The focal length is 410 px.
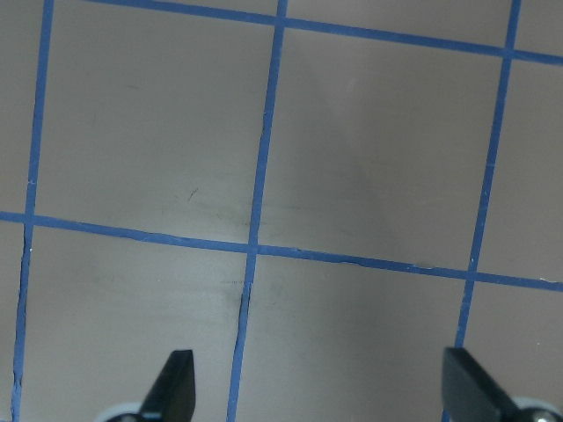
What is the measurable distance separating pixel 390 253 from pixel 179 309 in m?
0.237

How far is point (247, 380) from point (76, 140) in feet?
1.048

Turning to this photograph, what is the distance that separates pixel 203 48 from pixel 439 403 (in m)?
0.465

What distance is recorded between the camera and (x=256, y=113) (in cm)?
42.8

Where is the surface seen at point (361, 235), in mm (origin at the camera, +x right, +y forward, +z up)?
(83, 440, -27)

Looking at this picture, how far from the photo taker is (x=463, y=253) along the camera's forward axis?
1.452ft

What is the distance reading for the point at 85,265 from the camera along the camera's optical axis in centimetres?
44.1

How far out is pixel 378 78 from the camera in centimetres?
42.6

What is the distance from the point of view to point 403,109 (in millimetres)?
429

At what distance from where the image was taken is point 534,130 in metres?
0.432

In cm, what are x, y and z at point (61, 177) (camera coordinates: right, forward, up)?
(-23.9, 43.2, 3.5)

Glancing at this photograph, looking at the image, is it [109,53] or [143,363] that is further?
[143,363]

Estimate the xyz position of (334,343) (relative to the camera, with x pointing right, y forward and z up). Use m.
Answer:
(0.054, 0.450, -0.147)

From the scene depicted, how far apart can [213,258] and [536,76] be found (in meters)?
0.394

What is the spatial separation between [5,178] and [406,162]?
428 mm

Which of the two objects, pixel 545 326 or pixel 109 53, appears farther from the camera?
pixel 545 326

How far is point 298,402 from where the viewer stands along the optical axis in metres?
0.455

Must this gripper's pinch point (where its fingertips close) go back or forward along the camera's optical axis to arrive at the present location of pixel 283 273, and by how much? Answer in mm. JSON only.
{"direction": "forward", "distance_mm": 283}

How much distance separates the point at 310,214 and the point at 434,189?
0.135m

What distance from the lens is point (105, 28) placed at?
420 mm

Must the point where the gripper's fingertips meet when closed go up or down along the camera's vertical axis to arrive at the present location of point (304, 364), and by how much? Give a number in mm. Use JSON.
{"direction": "down", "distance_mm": 113}

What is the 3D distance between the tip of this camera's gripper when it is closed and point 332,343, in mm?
305

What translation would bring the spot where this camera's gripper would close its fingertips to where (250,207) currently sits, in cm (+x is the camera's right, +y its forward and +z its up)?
(-5.0, 27.6, 6.2)

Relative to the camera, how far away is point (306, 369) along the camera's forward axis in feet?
1.484
